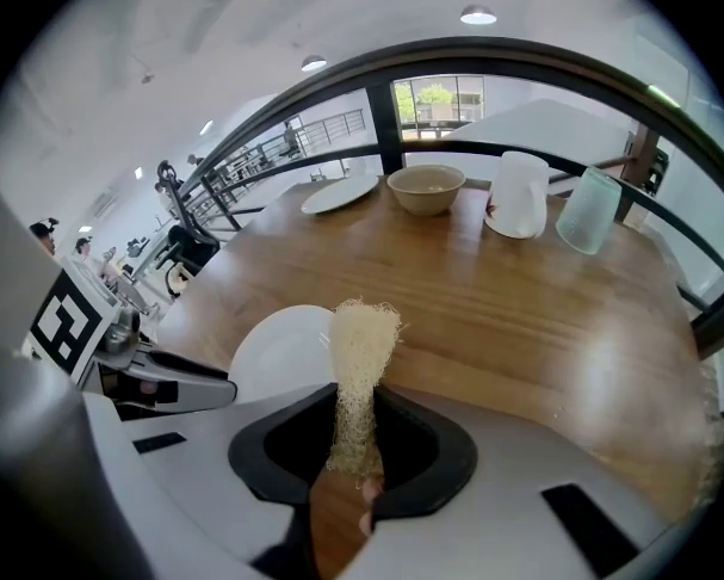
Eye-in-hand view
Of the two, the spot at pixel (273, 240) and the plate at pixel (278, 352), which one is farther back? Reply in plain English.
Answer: When the spot at pixel (273, 240) and the plate at pixel (278, 352) are compared by camera distance, the farther is the spot at pixel (273, 240).
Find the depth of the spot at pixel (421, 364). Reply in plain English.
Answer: The camera depth at the spot at pixel (421, 364) is 14.1 cm.
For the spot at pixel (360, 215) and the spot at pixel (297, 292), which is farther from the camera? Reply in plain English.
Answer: From the camera's viewpoint, the farther of the spot at pixel (360, 215) and the spot at pixel (297, 292) is the spot at pixel (360, 215).
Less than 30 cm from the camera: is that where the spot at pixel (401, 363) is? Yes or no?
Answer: Yes
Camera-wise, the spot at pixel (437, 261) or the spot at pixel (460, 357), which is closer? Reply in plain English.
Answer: Between the spot at pixel (437, 261) and the spot at pixel (460, 357), the one that comes first in depth is the spot at pixel (460, 357).
